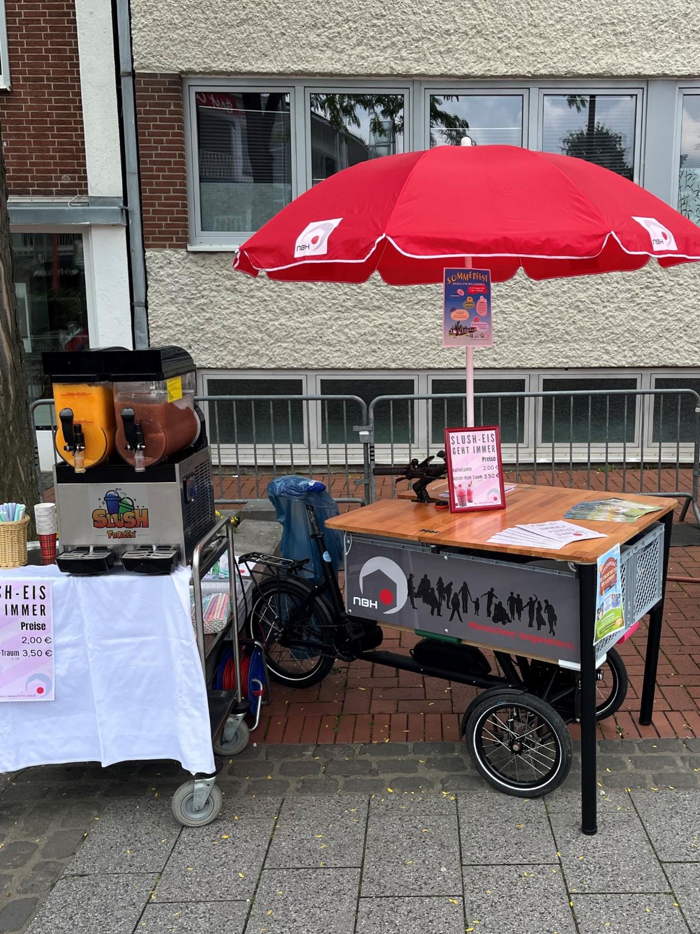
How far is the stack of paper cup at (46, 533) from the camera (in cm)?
333.2
